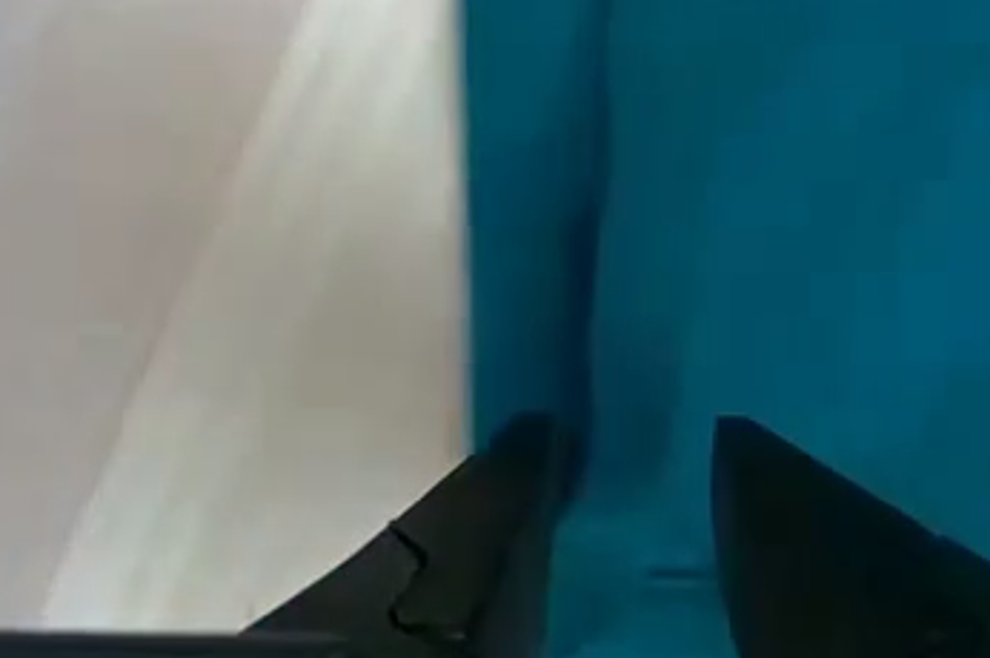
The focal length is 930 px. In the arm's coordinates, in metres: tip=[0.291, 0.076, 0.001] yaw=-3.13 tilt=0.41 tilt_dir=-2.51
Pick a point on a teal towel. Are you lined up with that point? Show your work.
Teal towel: pixel (957, 44)
Where the gripper would land: (596, 434)
Offset right in the image ≈ 0.052 m
Offset up in the image ≈ 0.050 m
Image right, in the arm's axes = (cos(yaw), sin(yaw)) = (cos(-3.13), sin(-3.13)) = (-1.000, -0.012)
Image up, in the arm's axes = (-sin(yaw), cos(yaw)) = (0.012, -1.000)
Move = offset right * image right + offset up * image up = 0.052 * (-1.000, -0.012) + 0.050 * (0.012, -1.000) = (-0.051, -0.051) m
New position = tip + move = (0.291, 0.076) + (-0.051, -0.051) = (0.240, 0.025) m
Distance to move = sqrt((-0.051)^2 + (-0.051)^2) = 0.072 m
Lined up (within 0.02 m)? 0.072 >= 0.02, so no
